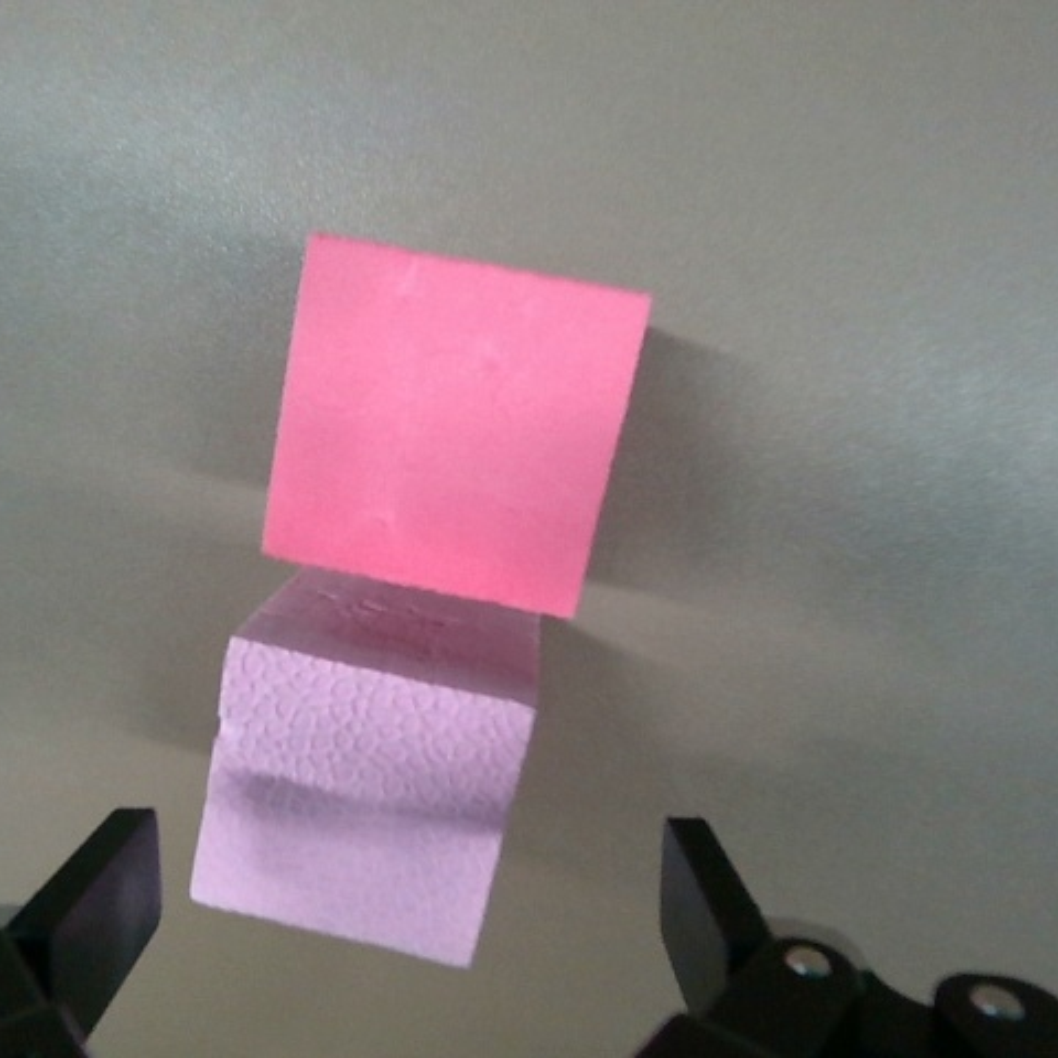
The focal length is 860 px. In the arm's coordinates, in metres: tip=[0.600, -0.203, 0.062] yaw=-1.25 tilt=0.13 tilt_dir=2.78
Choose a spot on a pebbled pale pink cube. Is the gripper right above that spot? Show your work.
Pebbled pale pink cube: pixel (366, 796)
Where the gripper would land: (414, 851)
Error right in the picture ≈ -0.009 m
Error up in the picture ≈ 0.012 m
Picture right, in the arm's axes = (cos(yaw), sin(yaw)) = (cos(-1.25), sin(-1.25)) = (0.315, -0.949)
Picture up, in the arm's axes = (-sin(yaw), cos(yaw)) = (0.949, 0.315)
Move = error right × picture right + error up × picture up = -0.009 × (0.315, -0.949) + 0.012 × (0.949, 0.315) = (0.009, 0.012) m
Target = tip + move = (0.600, -0.203) + (0.009, 0.012) = (0.609, -0.191) m
Length of the move = √(0.009² + 0.012²) = 0.015 m
Lined up (within 0.02 m)? 0.015 < 0.02, so yes
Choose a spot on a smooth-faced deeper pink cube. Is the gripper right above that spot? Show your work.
Smooth-faced deeper pink cube: pixel (452, 422)
Where the gripper would land: (414, 851)
Error right in the picture ≈ 0.009 m
Error up in the picture ≈ 0.084 m
Picture right, in the arm's axes = (cos(yaw), sin(yaw)) = (cos(-1.25), sin(-1.25)) = (0.315, -0.949)
Picture up, in the arm's axes = (-sin(yaw), cos(yaw)) = (0.949, 0.315)
Move = error right × picture right + error up × picture up = 0.009 × (0.315, -0.949) + 0.084 × (0.949, 0.315) = (0.083, 0.018) m
Target = tip + move = (0.600, -0.203) + (0.083, 0.018) = (0.683, -0.185) m
Length of the move = √(0.083² + 0.018²) = 0.085 m
Lined up (within 0.02 m)? 0.085 ≥ 0.02, so no
